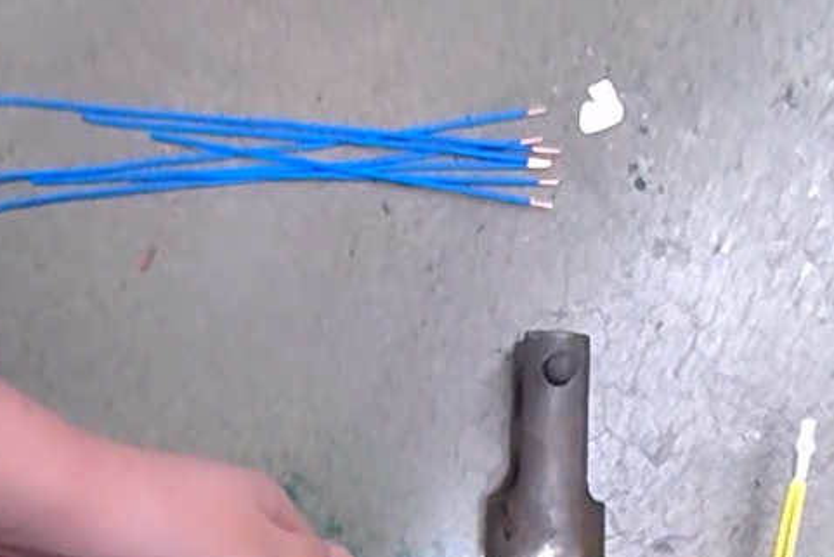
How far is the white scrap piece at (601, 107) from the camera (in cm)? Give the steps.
Edges: (601, 79), (601, 132)
Actual span ~ 3.4 cm
Apparent span = 132 - 79 = 53 px
Focal length ~ 960 px
Depth = focal length * actual span / apparent span = 960 * 3.4 / 53 = 61.6 cm
